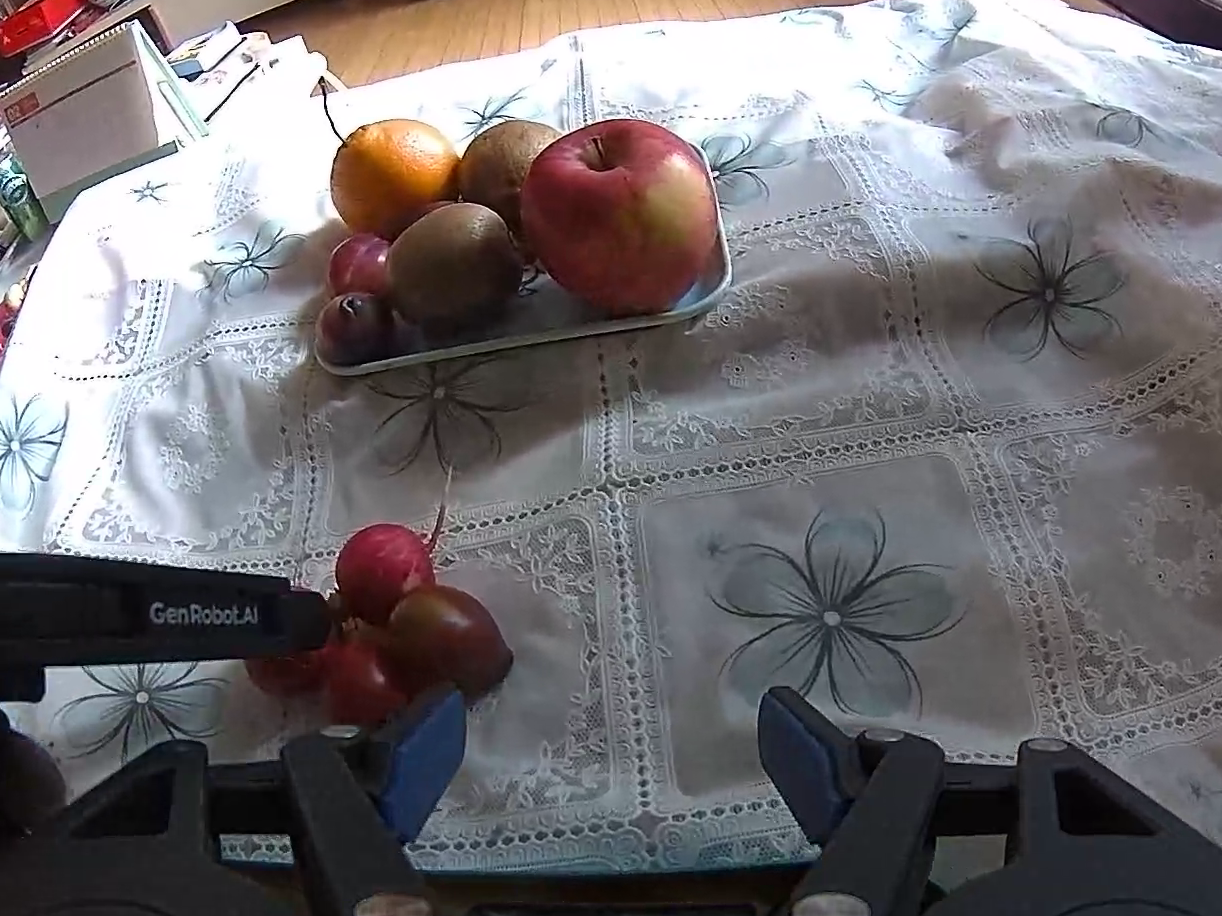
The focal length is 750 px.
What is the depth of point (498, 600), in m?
0.26
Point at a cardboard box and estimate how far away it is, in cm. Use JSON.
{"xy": [84, 112], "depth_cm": 62.4}
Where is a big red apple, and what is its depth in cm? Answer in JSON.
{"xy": [619, 212], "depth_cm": 25.1}
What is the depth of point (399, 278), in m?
0.30
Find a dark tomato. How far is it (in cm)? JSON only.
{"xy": [449, 642], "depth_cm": 23.3}
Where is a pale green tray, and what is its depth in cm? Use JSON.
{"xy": [498, 339], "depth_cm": 30.0}
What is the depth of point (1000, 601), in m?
0.22
